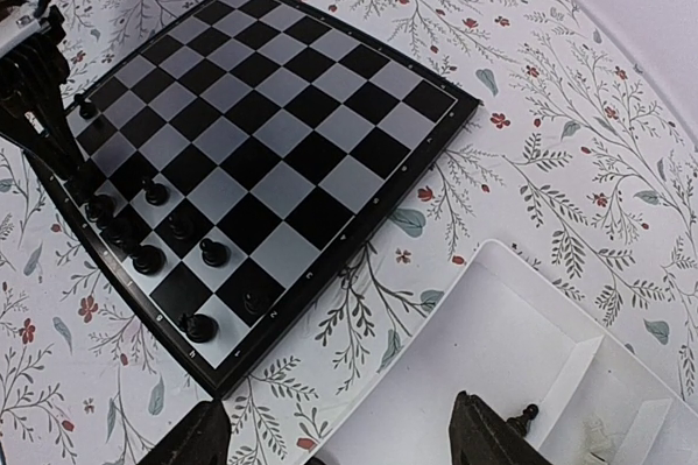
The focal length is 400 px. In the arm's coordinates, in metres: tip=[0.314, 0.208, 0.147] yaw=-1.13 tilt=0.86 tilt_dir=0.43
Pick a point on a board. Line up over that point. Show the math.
Board: at (286, 128)
Going straight down, the gripper lands at: (335, 399)
Gap right in the image ~ -0.032 m
Gap up in the image ~ 0.181 m
Image right, in the arm's axes = (cos(yaw), sin(yaw)) = (cos(-1.13), sin(-1.13)) = (0.427, -0.904)
Image up, in the arm's axes = (-sin(yaw), cos(yaw)) = (0.904, 0.427)
Move = gap right * image right + gap up * image up = -0.032 * (0.427, -0.904) + 0.181 * (0.904, 0.427) = (0.150, 0.106) m
Goal = tip + move = (0.314, 0.208) + (0.150, 0.106) = (0.464, 0.314) m
Distance to move = sqrt(0.150**2 + 0.106**2) = 0.184 m
Lined up before moving (within 0.02 m)? 0.184 >= 0.02, so no
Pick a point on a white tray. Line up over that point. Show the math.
White tray: at (506, 338)
Going straight down, the gripper lands at: (335, 399)
Gap right in the image ~ 0.112 m
Gap up in the image ~ 0.030 m
Image right, in the arm's axes = (cos(yaw), sin(yaw)) = (cos(-1.13), sin(-1.13)) = (0.427, -0.904)
Image up, in the arm's axes = (-sin(yaw), cos(yaw)) = (0.904, 0.427)
Move = gap right * image right + gap up * image up = 0.112 * (0.427, -0.904) + 0.030 * (0.904, 0.427) = (0.075, -0.088) m
Goal = tip + move = (0.314, 0.208) + (0.075, -0.088) = (0.389, 0.120) m
Distance to move = sqrt(0.075**2 + (-0.088)**2) = 0.116 m
Lined up before moving (within 0.02 m)? 0.116 >= 0.02, so no
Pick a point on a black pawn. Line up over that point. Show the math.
Black pawn: at (216, 254)
Going straight down, the gripper lands at: (335, 399)
Gap right in the image ~ -0.071 m
Gap up in the image ~ 0.086 m
Image right, in the arm's axes = (cos(yaw), sin(yaw)) = (cos(-1.13), sin(-1.13)) = (0.427, -0.904)
Image up, in the arm's axes = (-sin(yaw), cos(yaw)) = (0.904, 0.427)
Move = gap right * image right + gap up * image up = -0.071 * (0.427, -0.904) + 0.086 * (0.904, 0.427) = (0.047, 0.101) m
Goal = tip + move = (0.314, 0.208) + (0.047, 0.101) = (0.361, 0.309) m
Distance to move = sqrt(0.047**2 + 0.101**2) = 0.111 m
Lined up before moving (within 0.02 m)? 0.111 >= 0.02, so no
